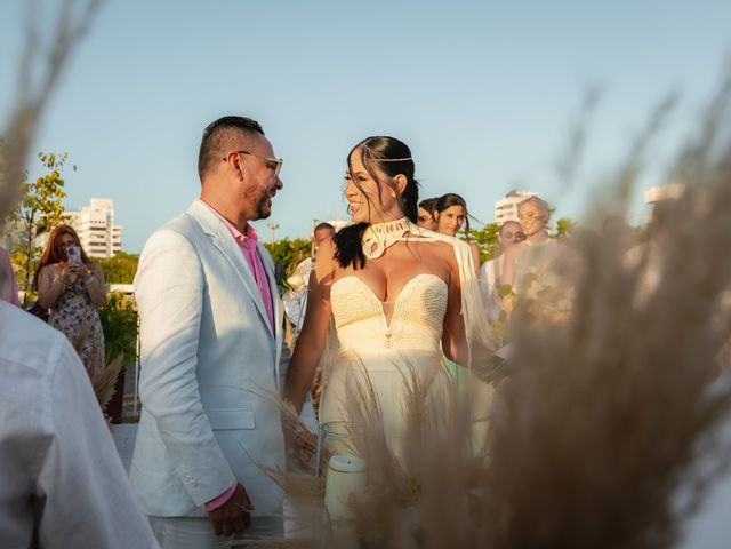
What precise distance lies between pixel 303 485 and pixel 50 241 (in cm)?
635

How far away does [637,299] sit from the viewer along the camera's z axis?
52 cm

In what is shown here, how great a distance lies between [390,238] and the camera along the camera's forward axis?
3443 millimetres

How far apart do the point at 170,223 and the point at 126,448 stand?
5098mm

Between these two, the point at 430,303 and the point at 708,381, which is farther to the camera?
the point at 430,303

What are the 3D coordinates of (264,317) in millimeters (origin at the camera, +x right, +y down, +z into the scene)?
(-391, 166, 2789)

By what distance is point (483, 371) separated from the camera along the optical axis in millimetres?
771

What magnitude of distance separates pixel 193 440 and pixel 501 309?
5.49 feet

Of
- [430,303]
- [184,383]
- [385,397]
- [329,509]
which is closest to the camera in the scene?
[329,509]

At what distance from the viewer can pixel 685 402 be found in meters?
0.51

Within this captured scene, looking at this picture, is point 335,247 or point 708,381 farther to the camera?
point 335,247

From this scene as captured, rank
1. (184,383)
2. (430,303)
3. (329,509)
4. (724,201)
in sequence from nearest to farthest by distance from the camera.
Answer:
1. (724,201)
2. (329,509)
3. (184,383)
4. (430,303)

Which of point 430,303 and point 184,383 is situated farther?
point 430,303

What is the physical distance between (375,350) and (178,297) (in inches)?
45.0

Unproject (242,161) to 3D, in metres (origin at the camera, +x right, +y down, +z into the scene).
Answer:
(-0.50, -0.46, 2.92)

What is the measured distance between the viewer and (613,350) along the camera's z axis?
514 mm

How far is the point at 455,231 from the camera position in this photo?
6254mm

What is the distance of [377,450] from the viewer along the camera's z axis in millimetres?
866

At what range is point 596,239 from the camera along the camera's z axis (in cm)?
51

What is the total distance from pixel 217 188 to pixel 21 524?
1956 mm

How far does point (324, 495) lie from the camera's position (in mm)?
1081

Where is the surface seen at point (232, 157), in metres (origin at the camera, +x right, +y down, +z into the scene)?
(-0.54, -0.47, 2.91)

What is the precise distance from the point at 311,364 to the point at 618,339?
285 cm
